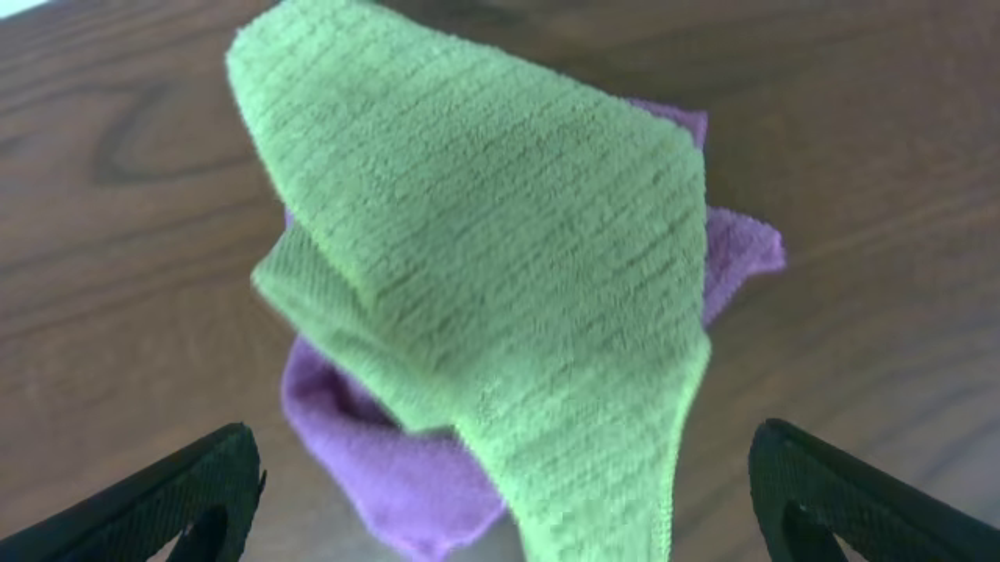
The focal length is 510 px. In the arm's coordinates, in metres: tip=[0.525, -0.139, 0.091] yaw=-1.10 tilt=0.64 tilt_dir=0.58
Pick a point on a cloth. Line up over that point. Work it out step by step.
Cloth: at (485, 264)
Where the gripper would land: (509, 440)
Offset right in the picture ≈ -0.006 m
Offset up in the picture ≈ 0.047 m
Picture right, in the arm's axes = (cos(yaw), sin(yaw)) = (cos(-1.10), sin(-1.10)) = (0.454, -0.891)
Picture up, in the arm's axes = (-sin(yaw), cos(yaw)) = (0.891, 0.454)
Move = offset right × picture right + offset up × picture up = -0.006 × (0.454, -0.891) + 0.047 × (0.891, 0.454) = (0.039, 0.027) m
Goal = tip + move = (0.525, -0.139) + (0.039, 0.027) = (0.564, -0.112) m
Distance to move = √(0.039² + 0.027²) = 0.047 m
Lined up to begin with (within 0.02 m)? 0.047 ≥ 0.02, so no
